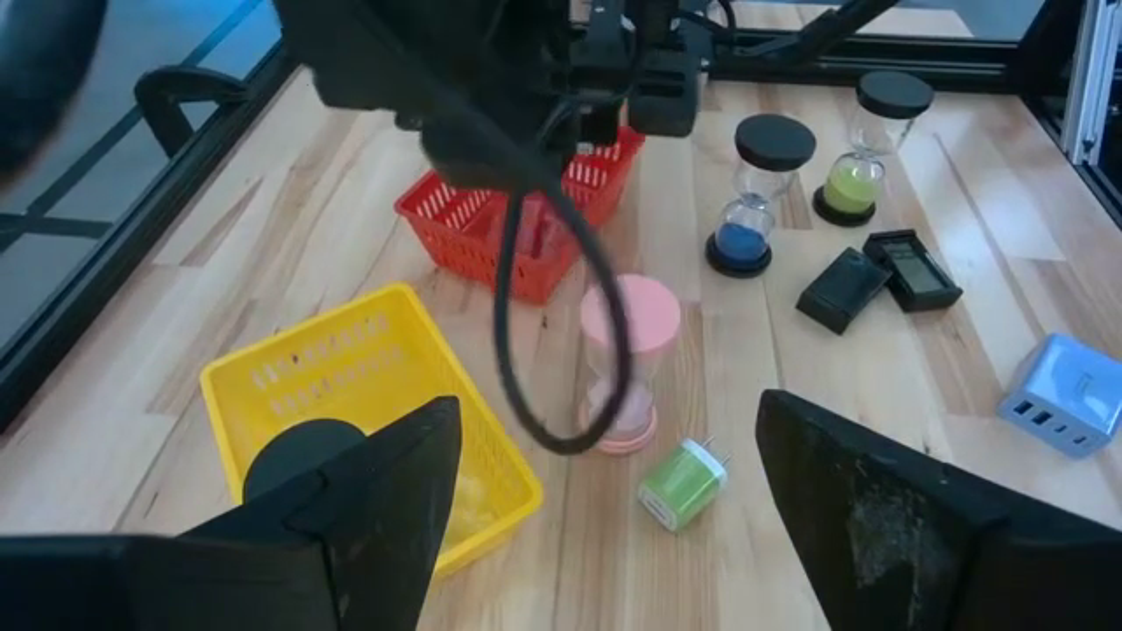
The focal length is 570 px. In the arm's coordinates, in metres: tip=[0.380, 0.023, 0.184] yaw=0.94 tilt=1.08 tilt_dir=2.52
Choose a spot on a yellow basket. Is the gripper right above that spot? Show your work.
Yellow basket: at (356, 367)
Going straight down, the gripper lands: below the image
Offset right in the image ≈ -0.135 m
Offset up in the image ≈ 0.141 m
Image right, in the arm's axes = (cos(yaw), sin(yaw)) = (cos(0.94), sin(0.94)) = (0.590, 0.808)
Image up, in the arm's axes = (-sin(yaw), cos(yaw)) = (-0.808, 0.590)
Move = offset right · image right + offset up · image up = -0.135 · (0.590, 0.808) + 0.141 · (-0.808, 0.590) = (-0.194, -0.026) m
Target = tip + move = (0.380, 0.023) + (-0.194, -0.026) = (0.186, -0.003) m
Length of the move = √((-0.194)² + (-0.026)²) = 0.196 m
Lined up (within 0.02 m)? 0.196 ≥ 0.02, so no
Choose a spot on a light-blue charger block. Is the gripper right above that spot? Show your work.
Light-blue charger block: at (1061, 404)
Going straight down, the gripper lands: below the image
Offset right in the image ≈ 0.252 m
Offset up in the image ≈ 0.111 m
Image right, in the arm's axes = (cos(yaw), sin(yaw)) = (cos(0.94), sin(0.94)) = (0.590, 0.808)
Image up, in the arm's axes = (-sin(yaw), cos(yaw)) = (-0.808, 0.590)
Move = offset right · image right + offset up · image up = 0.252 · (0.590, 0.808) + 0.111 · (-0.808, 0.590) = (0.059, 0.269) m
Target = tip + move = (0.380, 0.023) + (0.059, 0.269) = (0.439, 0.292) m
Length of the move = √(0.059² + 0.269²) = 0.275 m
Lined up (within 0.02 m)? 0.275 ≥ 0.02, so no
